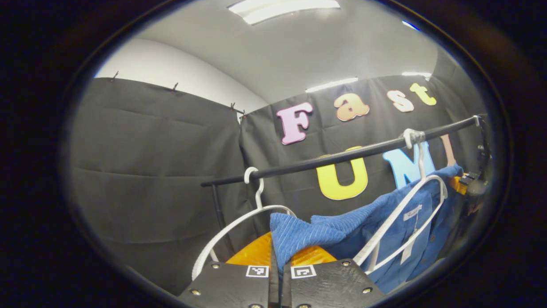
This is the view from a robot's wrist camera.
Depth estimate for the black rail at <339, 158>, please.
20.5 cm
how far the black rail at <339, 158> from pixel <202, 189>
80.4 cm
What distance is pixel <202, 189> from the camera at?
75.8 cm
